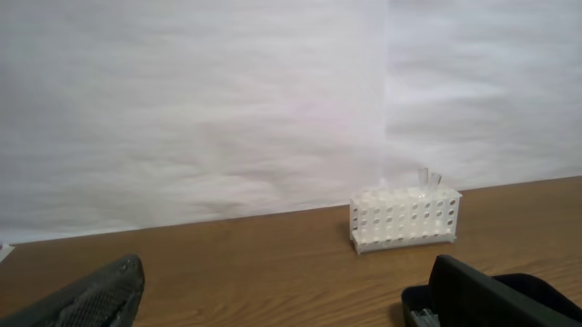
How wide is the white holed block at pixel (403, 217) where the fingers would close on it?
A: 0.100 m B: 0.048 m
A

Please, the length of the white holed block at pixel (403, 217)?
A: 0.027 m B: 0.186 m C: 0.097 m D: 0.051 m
B

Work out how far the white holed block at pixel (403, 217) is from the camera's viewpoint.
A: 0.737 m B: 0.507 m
B

